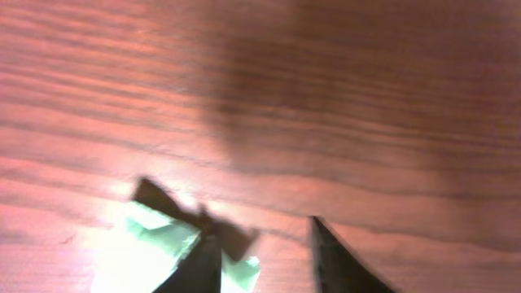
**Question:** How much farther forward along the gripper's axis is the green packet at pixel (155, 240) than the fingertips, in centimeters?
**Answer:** 4.1 centimeters.

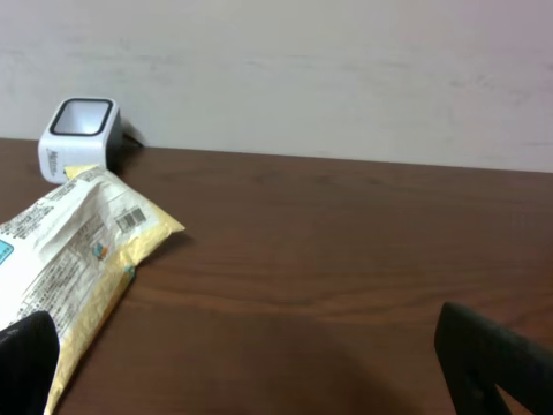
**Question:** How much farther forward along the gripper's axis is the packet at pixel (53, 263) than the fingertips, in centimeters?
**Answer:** 15.8 centimeters.

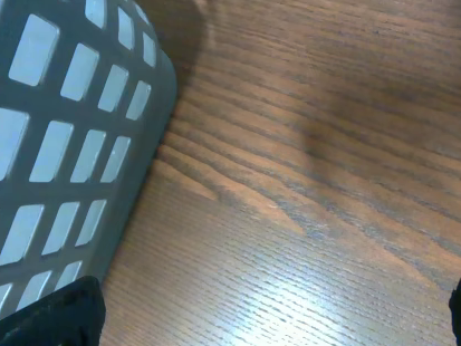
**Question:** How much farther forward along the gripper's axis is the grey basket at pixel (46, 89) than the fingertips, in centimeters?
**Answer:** 5.3 centimeters.

